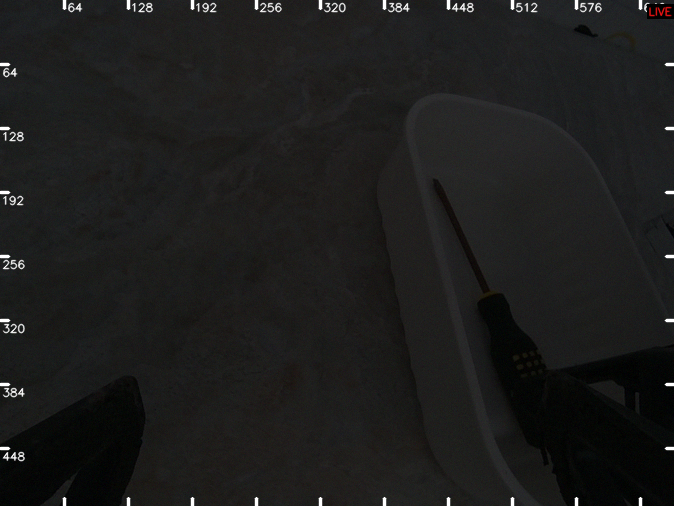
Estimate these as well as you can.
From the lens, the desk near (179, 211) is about 9.2 inches away.
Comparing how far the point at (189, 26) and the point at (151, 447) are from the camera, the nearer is the point at (151, 447).
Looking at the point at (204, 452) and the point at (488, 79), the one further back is the point at (488, 79).
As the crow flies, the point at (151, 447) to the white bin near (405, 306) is 5.8 inches.
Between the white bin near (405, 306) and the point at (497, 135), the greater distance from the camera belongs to the point at (497, 135).
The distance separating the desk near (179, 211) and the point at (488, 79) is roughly 13.6 inches.
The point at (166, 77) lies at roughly 10.7 inches from the camera.
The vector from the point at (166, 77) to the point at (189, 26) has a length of 2.2 inches.
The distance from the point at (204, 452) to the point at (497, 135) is 10.9 inches.
